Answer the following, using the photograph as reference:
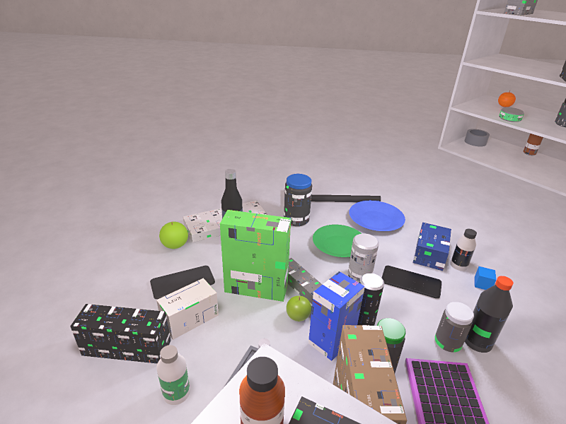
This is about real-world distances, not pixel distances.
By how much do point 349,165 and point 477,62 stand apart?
0.662 m

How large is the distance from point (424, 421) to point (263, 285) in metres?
0.444

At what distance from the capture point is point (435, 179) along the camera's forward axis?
1.576 m

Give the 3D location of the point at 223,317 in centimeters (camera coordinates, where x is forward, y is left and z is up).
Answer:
(94.6, 14.1, -25.2)

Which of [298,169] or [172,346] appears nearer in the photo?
[172,346]

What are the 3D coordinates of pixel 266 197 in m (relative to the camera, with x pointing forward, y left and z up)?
(1.416, 0.059, 0.052)

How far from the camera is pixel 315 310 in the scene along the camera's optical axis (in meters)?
0.822

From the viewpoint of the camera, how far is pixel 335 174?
1584 millimetres

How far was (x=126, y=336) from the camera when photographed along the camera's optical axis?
0.795 meters

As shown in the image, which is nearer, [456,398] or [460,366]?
[456,398]

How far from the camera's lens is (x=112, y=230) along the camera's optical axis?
1224 millimetres

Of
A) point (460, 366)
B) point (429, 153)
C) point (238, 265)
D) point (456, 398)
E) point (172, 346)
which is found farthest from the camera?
point (429, 153)

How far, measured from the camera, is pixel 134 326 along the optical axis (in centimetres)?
79.7

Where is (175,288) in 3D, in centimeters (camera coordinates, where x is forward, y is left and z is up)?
(101.0, 27.5, -19.6)

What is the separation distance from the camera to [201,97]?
92.36 inches

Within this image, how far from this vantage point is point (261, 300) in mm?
996

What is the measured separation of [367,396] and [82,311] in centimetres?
60.6

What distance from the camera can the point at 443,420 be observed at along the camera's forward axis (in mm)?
735

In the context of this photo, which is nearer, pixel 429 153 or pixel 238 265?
pixel 238 265

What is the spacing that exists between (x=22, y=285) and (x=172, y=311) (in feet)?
1.504

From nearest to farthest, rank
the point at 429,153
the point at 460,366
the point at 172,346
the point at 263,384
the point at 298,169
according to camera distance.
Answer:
the point at 263,384
the point at 172,346
the point at 460,366
the point at 298,169
the point at 429,153

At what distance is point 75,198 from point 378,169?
1.150 metres

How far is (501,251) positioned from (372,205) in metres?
0.414
